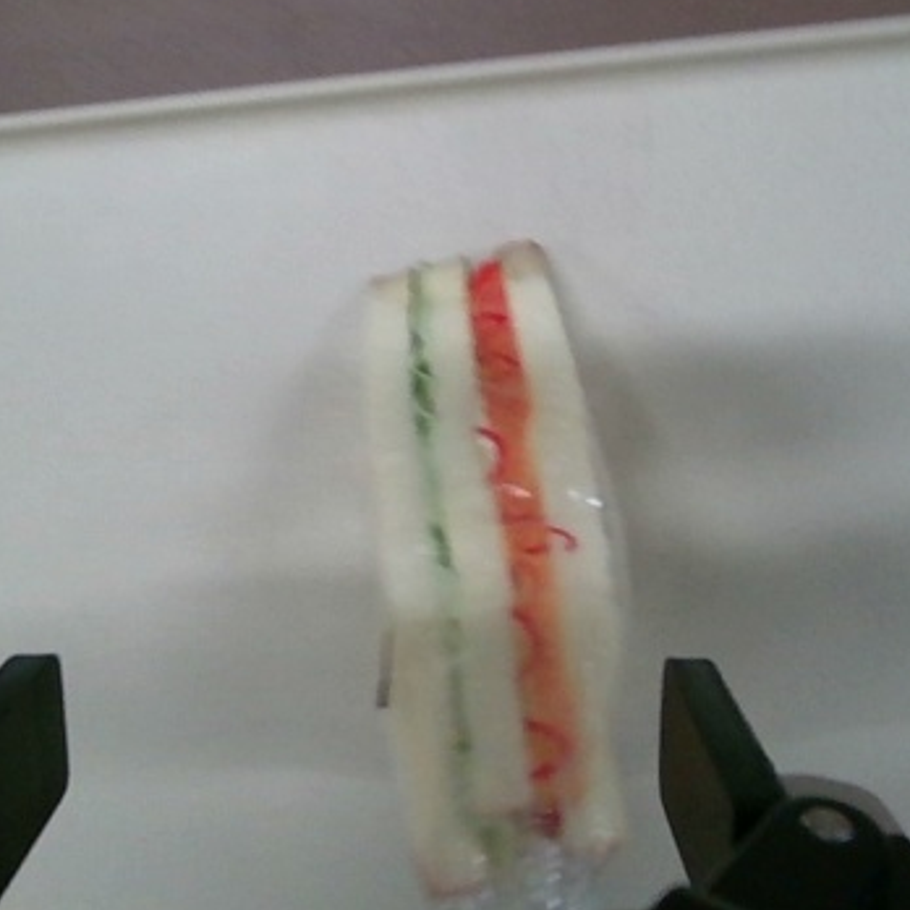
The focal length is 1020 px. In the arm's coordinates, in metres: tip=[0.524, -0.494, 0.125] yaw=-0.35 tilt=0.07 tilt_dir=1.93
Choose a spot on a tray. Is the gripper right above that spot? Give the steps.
Tray: at (74, 364)
Going straight down, the gripper lands at: (397, 569)
Error right in the image ≈ -0.096 m
Error up in the image ≈ 0.034 m
Image right, in the arm's axes = (cos(yaw), sin(yaw)) = (cos(-0.35), sin(-0.35)) = (0.939, -0.343)
Image up, in the arm's axes = (-sin(yaw), cos(yaw)) = (0.343, 0.939)
Move = error right · image right + error up · image up = -0.096 · (0.939, -0.343) + 0.034 · (0.343, 0.939) = (-0.078, 0.065) m
New position = tip + move = (0.524, -0.494) + (-0.078, 0.065) = (0.446, -0.429) m
Length of the move = √((-0.078)² + 0.065²) = 0.102 m
Lined up (within 0.02 m)? 0.102 ≥ 0.02, so no
